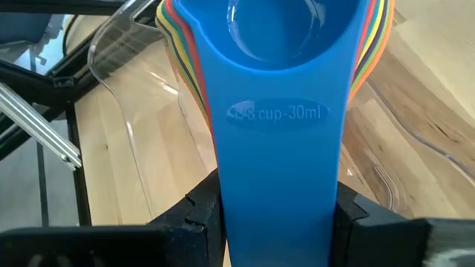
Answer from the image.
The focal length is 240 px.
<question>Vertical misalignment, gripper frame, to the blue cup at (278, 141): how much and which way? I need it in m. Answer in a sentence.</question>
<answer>The up/down offset of the blue cup at (278, 141) from the tool axis, in the gripper's own frame, is 0.030 metres up.</answer>
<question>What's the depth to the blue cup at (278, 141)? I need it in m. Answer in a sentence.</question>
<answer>The distance between the camera and the blue cup at (278, 141) comes out to 0.069 metres.</answer>
